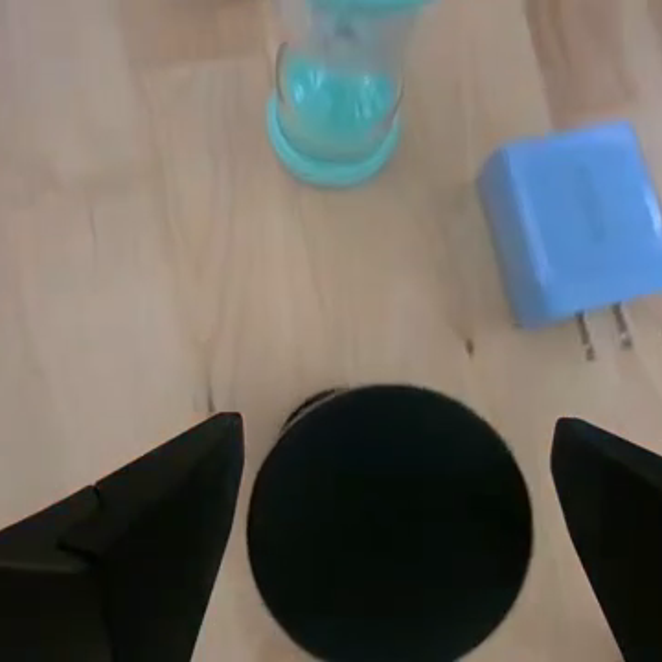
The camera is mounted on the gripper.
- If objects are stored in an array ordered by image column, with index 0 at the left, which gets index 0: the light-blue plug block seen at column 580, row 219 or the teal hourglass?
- the teal hourglass
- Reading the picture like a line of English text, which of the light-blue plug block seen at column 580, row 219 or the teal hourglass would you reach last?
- the light-blue plug block
